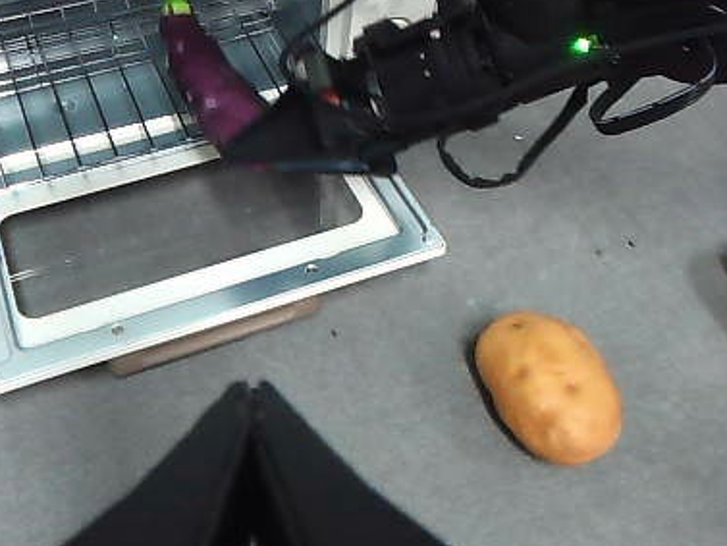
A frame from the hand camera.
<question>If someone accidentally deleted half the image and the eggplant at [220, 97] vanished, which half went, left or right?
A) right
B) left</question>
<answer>B</answer>
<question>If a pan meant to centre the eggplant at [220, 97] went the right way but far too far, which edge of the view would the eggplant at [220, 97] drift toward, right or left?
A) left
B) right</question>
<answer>B</answer>
